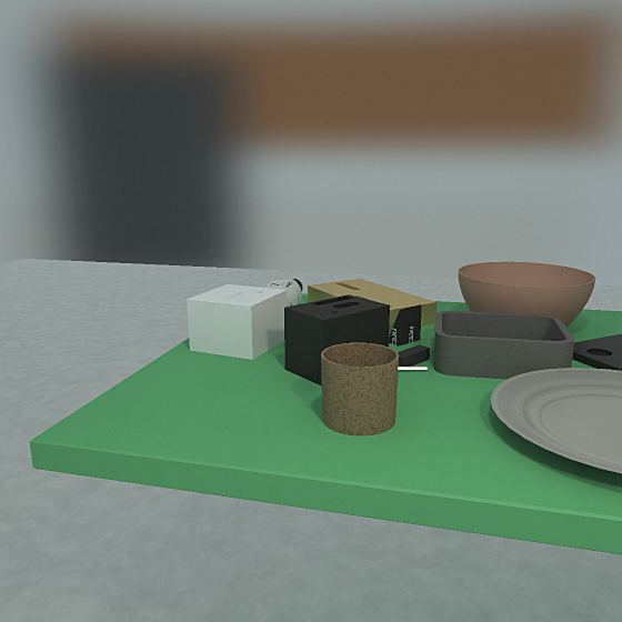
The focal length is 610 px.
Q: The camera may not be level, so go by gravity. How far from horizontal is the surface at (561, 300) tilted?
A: 76°
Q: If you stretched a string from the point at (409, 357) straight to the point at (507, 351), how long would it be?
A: 0.111 m
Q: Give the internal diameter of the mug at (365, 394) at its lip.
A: 0.068 m
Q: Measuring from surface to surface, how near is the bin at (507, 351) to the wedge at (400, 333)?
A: 0.030 m
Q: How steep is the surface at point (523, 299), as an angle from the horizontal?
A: 77°
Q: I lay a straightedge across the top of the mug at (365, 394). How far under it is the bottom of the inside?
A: 0.064 m
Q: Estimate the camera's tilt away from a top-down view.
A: 75°
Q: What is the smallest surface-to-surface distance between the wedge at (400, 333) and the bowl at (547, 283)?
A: 0.074 m
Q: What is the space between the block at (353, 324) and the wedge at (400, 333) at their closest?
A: 0.068 m
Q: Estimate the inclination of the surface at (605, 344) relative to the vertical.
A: 88°
